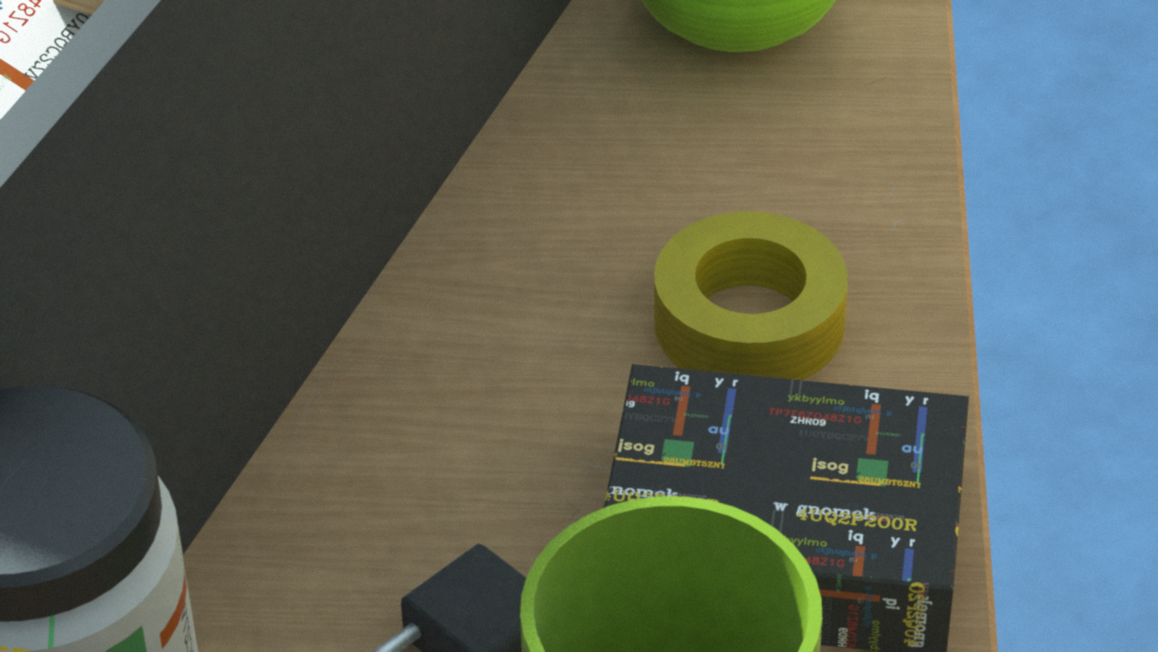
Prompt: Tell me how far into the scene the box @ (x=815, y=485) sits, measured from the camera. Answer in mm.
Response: 792

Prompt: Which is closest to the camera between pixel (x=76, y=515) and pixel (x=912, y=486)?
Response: pixel (x=76, y=515)

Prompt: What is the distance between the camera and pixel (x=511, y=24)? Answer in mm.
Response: 942

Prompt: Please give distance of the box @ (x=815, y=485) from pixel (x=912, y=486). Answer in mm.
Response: 25

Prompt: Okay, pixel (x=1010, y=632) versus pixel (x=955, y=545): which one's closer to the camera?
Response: pixel (x=955, y=545)

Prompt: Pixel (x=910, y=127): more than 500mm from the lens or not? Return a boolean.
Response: True

